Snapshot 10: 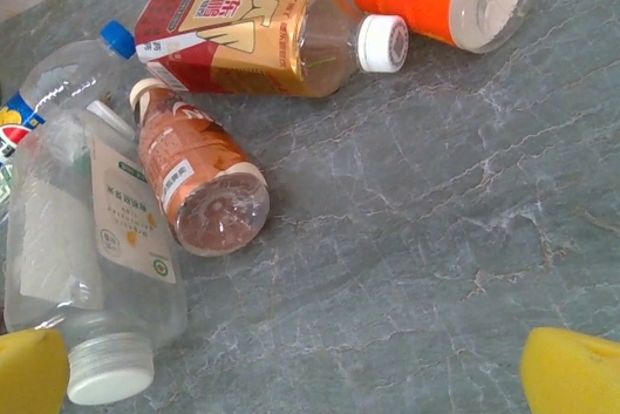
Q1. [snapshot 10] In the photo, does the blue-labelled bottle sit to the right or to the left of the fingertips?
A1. left

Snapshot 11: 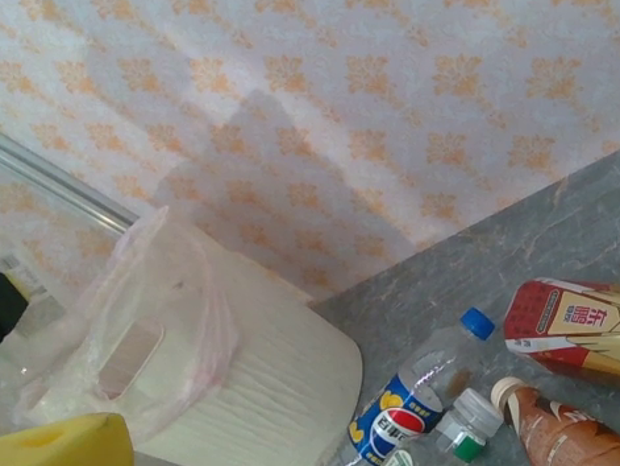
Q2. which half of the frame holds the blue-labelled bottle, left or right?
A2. right

